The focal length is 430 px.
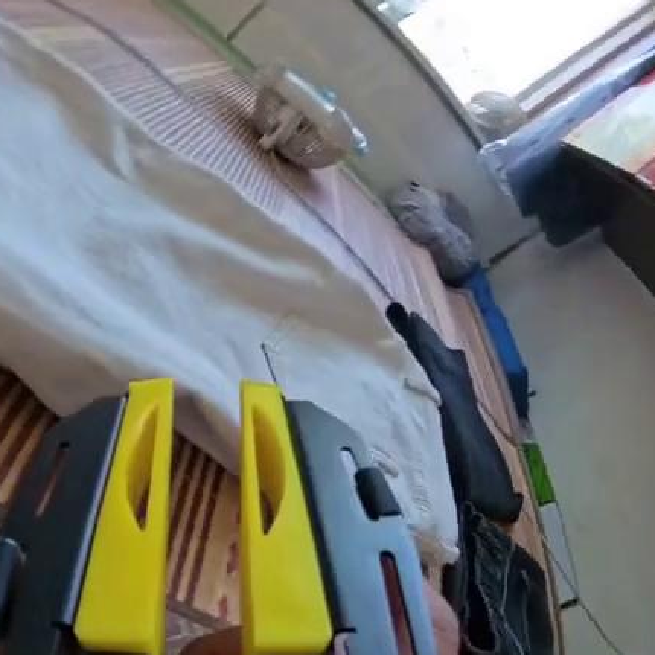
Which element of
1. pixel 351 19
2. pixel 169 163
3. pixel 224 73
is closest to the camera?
pixel 169 163

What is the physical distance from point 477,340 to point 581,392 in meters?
0.453

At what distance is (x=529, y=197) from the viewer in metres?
1.844

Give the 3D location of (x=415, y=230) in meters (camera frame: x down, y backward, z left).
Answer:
(-0.407, -1.823, -0.377)

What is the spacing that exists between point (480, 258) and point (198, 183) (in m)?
2.122

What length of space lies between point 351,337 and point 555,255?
1934 mm

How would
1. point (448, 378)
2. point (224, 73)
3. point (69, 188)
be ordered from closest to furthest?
1. point (69, 188)
2. point (448, 378)
3. point (224, 73)

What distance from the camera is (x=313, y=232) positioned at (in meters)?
0.783

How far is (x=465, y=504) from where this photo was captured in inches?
23.92

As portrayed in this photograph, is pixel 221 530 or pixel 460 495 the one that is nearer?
pixel 221 530

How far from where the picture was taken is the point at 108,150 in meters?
0.372

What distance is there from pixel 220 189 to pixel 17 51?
0.282 m

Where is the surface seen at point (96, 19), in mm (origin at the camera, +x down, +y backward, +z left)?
(-619, -636, 391)

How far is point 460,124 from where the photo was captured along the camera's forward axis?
6.381ft

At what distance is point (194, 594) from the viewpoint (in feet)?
0.725

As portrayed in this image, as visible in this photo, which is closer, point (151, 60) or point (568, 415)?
point (151, 60)

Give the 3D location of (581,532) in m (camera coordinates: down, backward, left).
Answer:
(0.606, -1.196, -0.863)

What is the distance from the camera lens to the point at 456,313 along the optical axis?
170.0cm

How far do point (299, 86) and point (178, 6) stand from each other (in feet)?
3.378

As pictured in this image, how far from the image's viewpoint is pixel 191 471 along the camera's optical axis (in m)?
0.277

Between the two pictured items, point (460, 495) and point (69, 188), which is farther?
point (460, 495)

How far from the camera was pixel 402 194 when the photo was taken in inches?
76.09

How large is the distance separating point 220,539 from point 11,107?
425 millimetres
